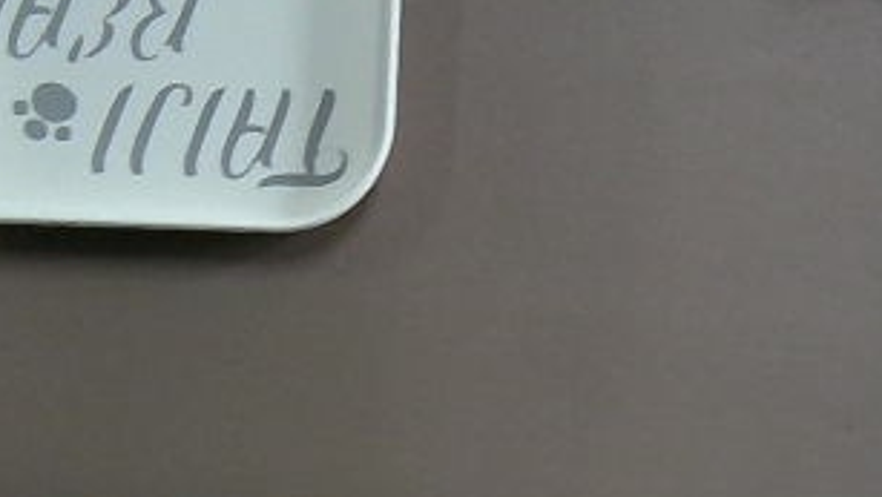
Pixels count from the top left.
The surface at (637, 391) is 0.00 m above the table.
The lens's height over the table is 0.40 m.
